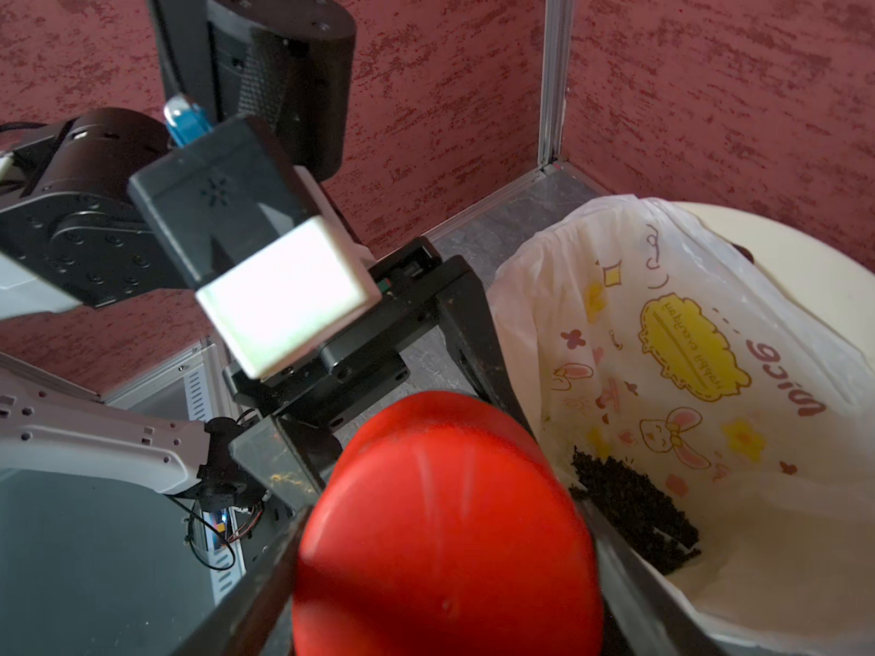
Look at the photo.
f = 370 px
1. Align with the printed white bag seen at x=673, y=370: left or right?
Right.
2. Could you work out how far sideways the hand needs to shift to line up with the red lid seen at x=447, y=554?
0.001 m to the right.
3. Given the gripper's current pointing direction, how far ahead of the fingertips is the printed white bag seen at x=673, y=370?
Approx. 0.231 m.
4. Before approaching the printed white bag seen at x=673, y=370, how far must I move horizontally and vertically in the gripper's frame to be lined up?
0.218 m to the right, then 0.106 m down.
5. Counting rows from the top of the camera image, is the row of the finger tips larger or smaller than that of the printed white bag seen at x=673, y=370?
Larger.
